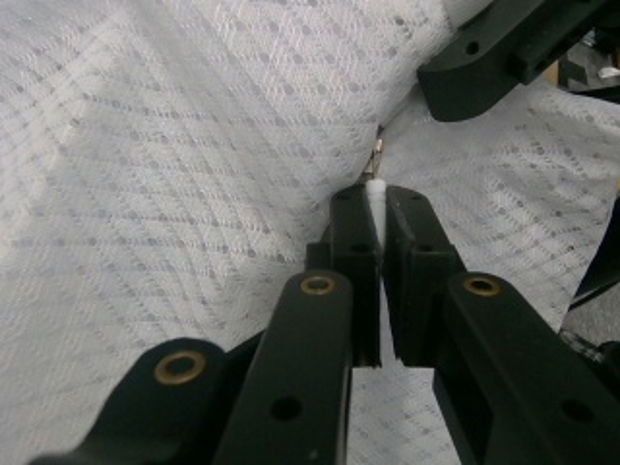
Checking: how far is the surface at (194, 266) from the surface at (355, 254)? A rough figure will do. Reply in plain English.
The distance separating the surface at (194, 266) and the surface at (355, 254) is roughly 7 cm.
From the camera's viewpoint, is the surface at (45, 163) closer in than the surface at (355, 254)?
No
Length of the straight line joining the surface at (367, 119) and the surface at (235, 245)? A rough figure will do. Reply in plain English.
Going straight from the surface at (367, 119) to the surface at (235, 245) covers 6 cm.
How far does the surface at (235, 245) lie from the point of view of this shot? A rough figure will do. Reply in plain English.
From where the picture was taken, the surface at (235, 245) is about 14 cm away.
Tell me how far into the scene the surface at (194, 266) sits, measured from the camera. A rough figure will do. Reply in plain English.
The surface at (194, 266) has a depth from the camera of 14 cm.
